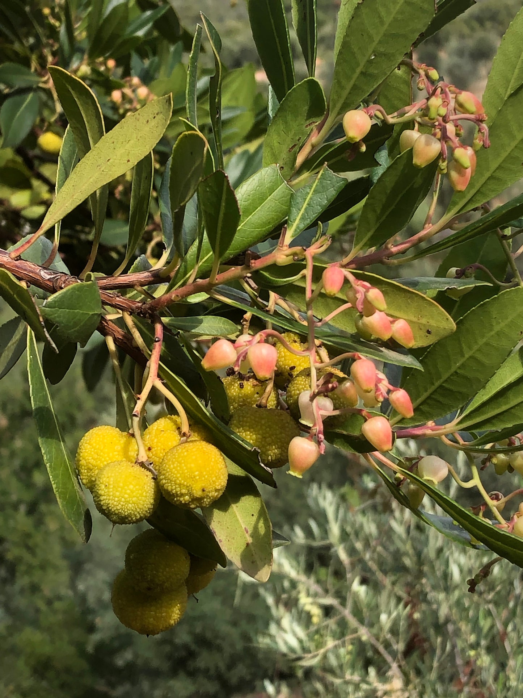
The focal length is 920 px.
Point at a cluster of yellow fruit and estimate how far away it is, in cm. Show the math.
Pixel: (157, 583)
Opposite edges: (126, 626), (182, 548)
Span in pixels = √((182 - 126)² + (626 - 548)²) = 96 px
Actual span ≈ 2.5 cm
Distance = focal length · actual span / span in pixels = 920 · 2.5 / 96 = 24.0 cm
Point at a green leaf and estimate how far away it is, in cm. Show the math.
Pixel: (54, 447)
Opposite edges: (29, 330), (84, 542)
Span in pixels = √((84 - 29)² + (542 - 330)²) = 219 px
Actual span ≈ 5.4 cm
Distance = focal length · actual span / span in pixels = 920 · 5.4 / 219 = 22.7 cm
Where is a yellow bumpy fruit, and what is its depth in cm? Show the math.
Pixel: (146, 606)
Opposite edges: (111, 598), (182, 614)
Span in pixels = √((182 - 111)² + (614 - 598)²) = 73 px
Actual span ≈ 1.9 cm
Distance = focal length · actual span / span in pixels = 920 · 1.9 / 73 = 23.9 cm
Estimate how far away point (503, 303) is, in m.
0.222
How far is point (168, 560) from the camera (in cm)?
23.5
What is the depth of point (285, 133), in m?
0.231
